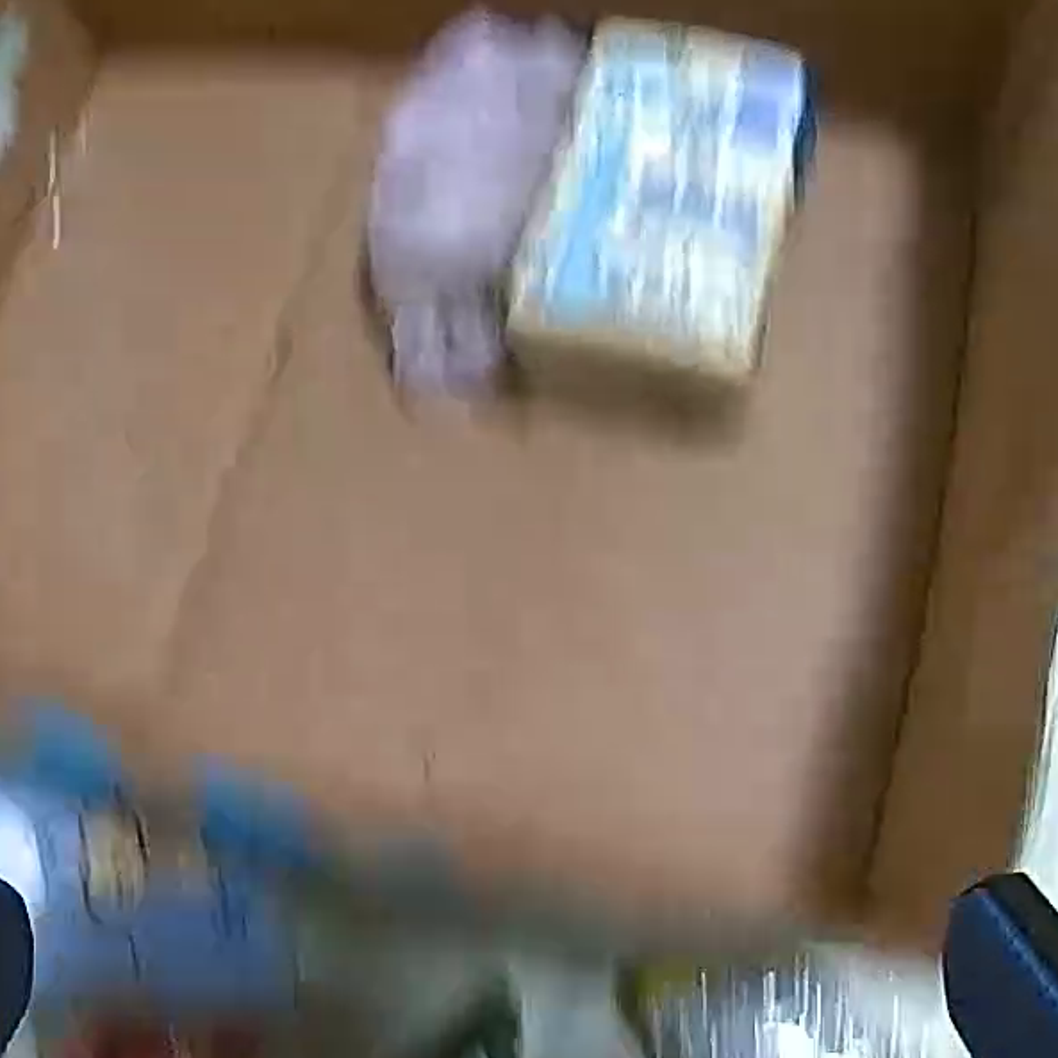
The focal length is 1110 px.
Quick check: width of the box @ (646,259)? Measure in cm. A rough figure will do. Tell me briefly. The estimated width of the box @ (646,259) is 6 cm.
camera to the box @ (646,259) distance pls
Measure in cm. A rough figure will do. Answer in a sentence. The picture puts the box @ (646,259) at a depth of 25 cm.
